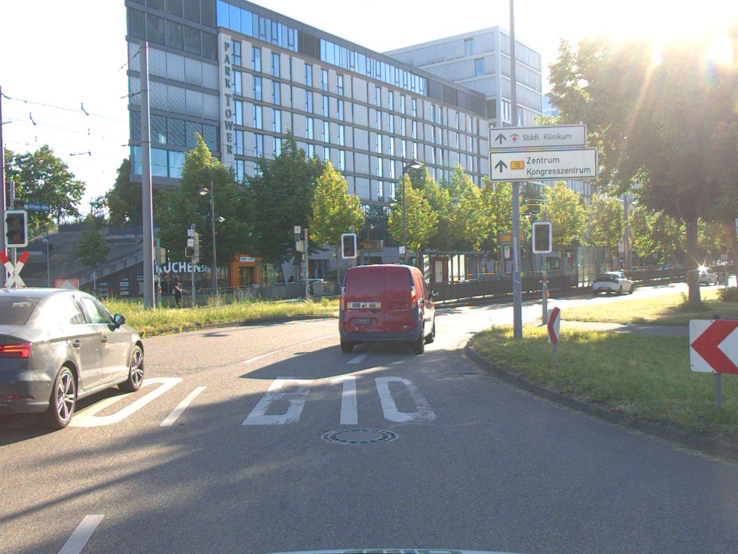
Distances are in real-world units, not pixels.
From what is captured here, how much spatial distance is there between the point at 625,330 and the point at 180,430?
50.9 feet

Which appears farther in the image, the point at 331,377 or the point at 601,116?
the point at 601,116

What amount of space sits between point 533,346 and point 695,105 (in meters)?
11.9

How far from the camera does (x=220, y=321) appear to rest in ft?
74.1

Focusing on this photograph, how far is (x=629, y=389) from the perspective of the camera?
8.66 m

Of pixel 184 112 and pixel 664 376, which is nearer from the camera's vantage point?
pixel 664 376

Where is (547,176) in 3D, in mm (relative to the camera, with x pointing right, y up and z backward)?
(4170, 2237, -17394)

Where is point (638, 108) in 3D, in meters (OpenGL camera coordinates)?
(8.42, 5.00, -23.30)

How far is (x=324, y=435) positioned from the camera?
748 centimetres

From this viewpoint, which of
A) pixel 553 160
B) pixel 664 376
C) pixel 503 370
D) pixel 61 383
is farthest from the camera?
pixel 553 160

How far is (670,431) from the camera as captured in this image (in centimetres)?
716

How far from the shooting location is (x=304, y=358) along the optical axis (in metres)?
14.5

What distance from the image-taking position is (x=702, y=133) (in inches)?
985

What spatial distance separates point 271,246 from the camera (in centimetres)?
6258

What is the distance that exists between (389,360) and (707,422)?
7.71 meters

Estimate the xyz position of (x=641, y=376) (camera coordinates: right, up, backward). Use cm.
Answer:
(358, -124, -982)

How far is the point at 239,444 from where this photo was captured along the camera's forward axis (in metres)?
7.12

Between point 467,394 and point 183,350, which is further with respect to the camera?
point 183,350

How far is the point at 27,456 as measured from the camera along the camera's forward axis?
659 centimetres

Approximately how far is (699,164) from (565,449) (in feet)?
74.5

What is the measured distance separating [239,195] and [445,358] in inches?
1640

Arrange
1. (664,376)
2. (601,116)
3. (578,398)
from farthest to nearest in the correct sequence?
(601,116)
(664,376)
(578,398)

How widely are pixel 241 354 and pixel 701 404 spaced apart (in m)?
9.58
